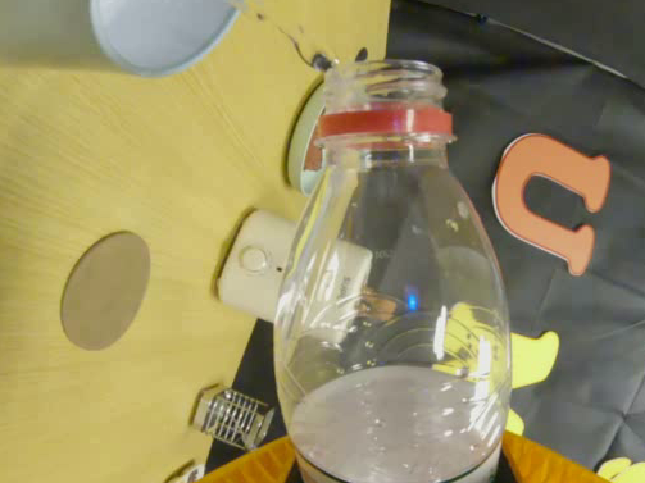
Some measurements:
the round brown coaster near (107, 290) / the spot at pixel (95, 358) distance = 7.6 centimeters
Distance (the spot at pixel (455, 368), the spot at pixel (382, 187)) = 5.0 centimeters
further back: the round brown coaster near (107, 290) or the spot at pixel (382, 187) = the round brown coaster near (107, 290)
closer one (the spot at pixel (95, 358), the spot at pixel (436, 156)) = the spot at pixel (436, 156)
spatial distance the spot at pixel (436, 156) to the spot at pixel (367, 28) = 71.1 centimeters
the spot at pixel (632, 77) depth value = 84.8 centimeters
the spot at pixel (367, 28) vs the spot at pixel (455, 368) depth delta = 58.3 centimeters
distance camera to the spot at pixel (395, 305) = 8.8 centimeters
